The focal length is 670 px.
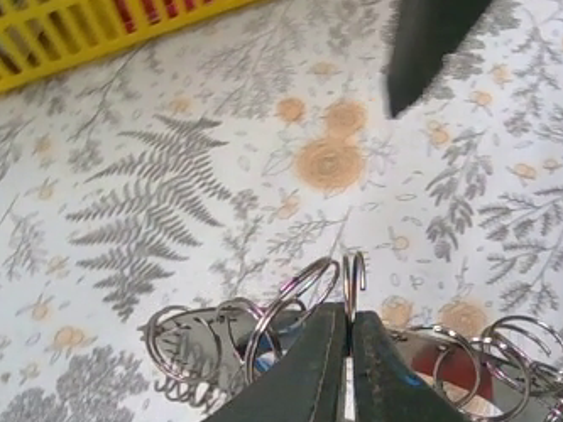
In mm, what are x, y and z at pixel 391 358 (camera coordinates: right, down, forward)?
(18, 25, 108)

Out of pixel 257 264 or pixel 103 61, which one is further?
pixel 103 61

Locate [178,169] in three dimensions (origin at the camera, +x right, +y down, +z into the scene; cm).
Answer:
(-6.8, -2.7, 45.5)

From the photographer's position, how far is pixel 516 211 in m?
0.409

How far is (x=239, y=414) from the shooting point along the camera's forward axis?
86 mm

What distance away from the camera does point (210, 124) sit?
47.5 cm

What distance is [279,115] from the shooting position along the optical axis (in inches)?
18.62

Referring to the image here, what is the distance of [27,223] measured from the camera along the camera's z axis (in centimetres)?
44.4

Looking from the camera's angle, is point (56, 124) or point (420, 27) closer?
point (420, 27)

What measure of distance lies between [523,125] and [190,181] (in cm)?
23.0

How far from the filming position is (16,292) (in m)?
0.416

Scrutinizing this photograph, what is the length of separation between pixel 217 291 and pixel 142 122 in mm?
149

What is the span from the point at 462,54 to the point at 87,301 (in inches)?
12.33

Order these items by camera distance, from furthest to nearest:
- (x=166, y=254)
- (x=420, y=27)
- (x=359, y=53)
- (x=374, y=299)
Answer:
(x=359, y=53), (x=166, y=254), (x=374, y=299), (x=420, y=27)

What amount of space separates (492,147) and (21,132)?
328 millimetres

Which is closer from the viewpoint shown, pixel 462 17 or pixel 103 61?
pixel 462 17

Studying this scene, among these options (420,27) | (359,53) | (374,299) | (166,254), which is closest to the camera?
(420,27)

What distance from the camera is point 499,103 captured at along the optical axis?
45.9 cm

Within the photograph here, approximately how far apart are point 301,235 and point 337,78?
0.135 metres

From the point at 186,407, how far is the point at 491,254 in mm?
199

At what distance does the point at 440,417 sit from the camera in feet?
0.270

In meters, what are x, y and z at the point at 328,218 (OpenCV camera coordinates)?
(0.031, 0.005, 0.421)

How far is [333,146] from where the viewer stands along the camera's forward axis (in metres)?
0.453
